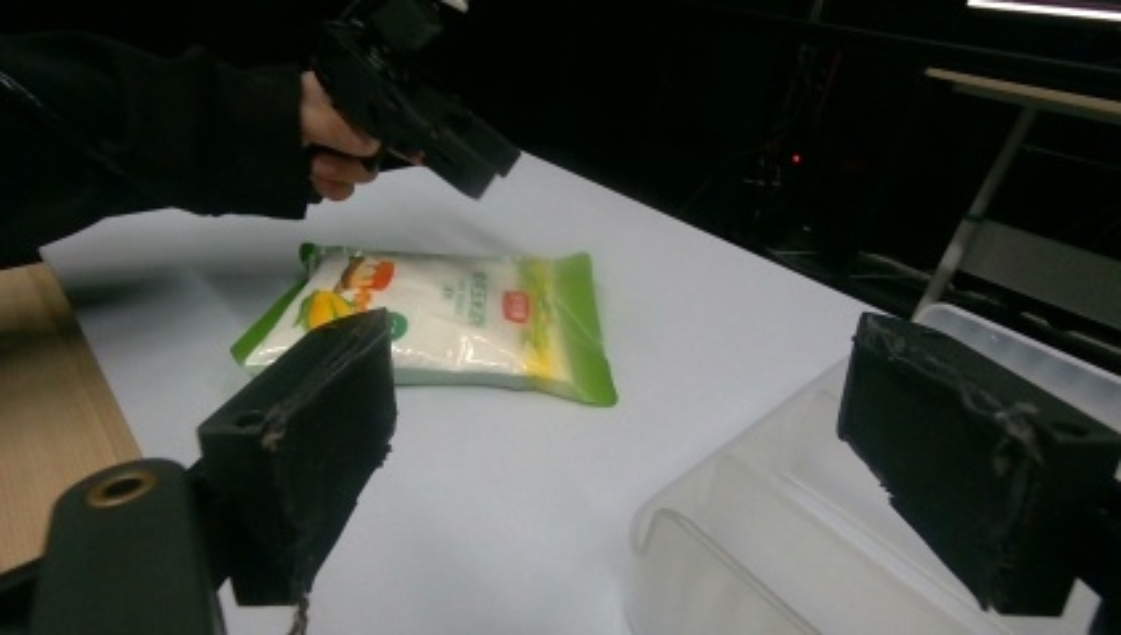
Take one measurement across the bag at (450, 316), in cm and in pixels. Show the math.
Actual size ≈ 21.5 cm
Edge pixels: (278, 300), (601, 330)
Apparent size = √((601 − 278)² + (330 − 300)²) = 324 px
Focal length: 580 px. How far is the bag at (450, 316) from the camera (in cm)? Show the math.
Depth = focal length × actual size ÷ apparent size = 580 × 21.5 ÷ 324 = 38.5 cm
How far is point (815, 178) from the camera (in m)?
2.072
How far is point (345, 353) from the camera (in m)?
0.078
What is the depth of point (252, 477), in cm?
6.2
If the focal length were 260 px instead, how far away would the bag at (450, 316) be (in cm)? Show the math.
Depth = focal length × actual size ÷ apparent size = 260 × 21.5 ÷ 324 = 17.3 cm
